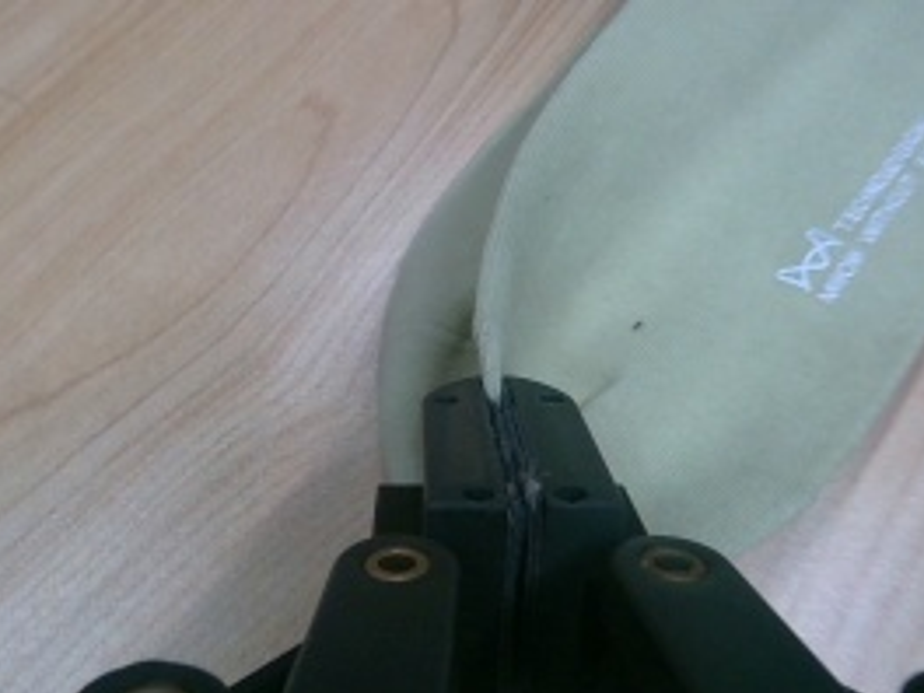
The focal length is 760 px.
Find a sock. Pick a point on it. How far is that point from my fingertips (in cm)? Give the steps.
Where the fingertips would meet: pixel (485, 471), depth ≈ 11.4 cm
Sock: pixel (694, 250), depth ≈ 12.9 cm
Ahead = object depth - fingertip depth = 12.9 - 11.4 = 1.5 cm
Right of the fingertips ≈ 3.7 cm
Down from the fingertips ≈ -3.7 cm
Total distance = √(ahead² + right² + down²) = √(1.5² + 3.7² + (-3.7)²) = 5.4 cm
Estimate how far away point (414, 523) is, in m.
0.086
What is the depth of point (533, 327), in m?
0.121
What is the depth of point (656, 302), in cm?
12.5
